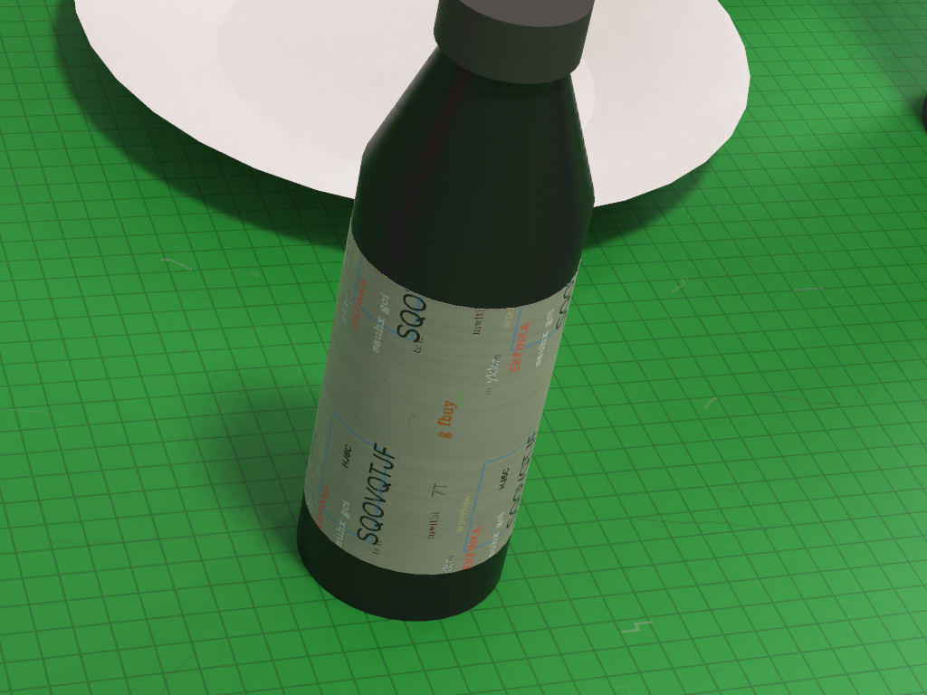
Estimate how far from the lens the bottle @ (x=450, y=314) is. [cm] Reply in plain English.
49cm.

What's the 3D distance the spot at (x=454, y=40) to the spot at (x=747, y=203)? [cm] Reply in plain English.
Close to 25cm.

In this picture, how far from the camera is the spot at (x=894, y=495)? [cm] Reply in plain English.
Looks like 61cm.

